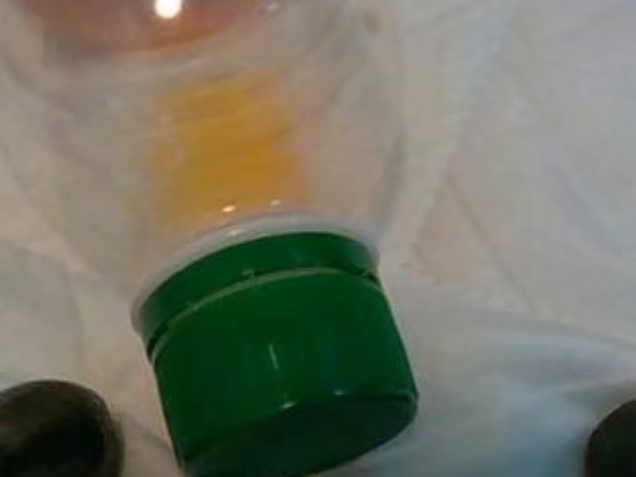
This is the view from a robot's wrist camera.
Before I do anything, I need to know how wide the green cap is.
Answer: 2.8 cm
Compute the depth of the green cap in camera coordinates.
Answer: 8.8 cm
